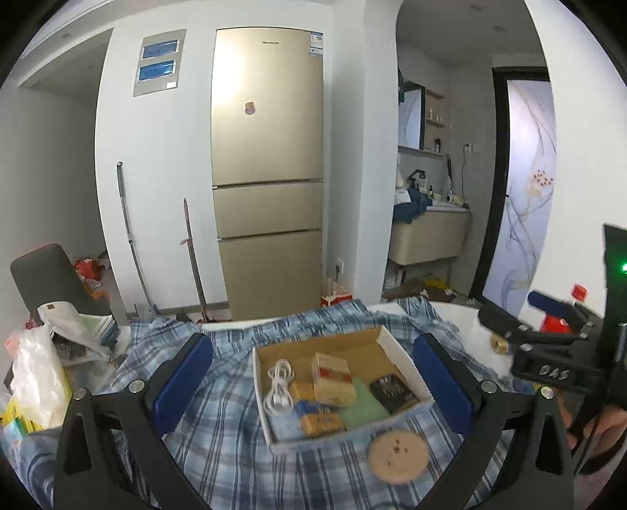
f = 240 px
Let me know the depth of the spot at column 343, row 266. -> Maybe 64.7 inches.
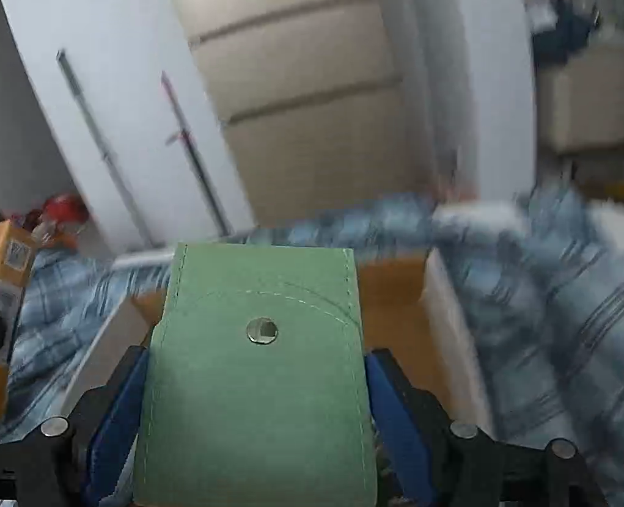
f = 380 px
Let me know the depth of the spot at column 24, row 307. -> Maybe 12.8 inches.
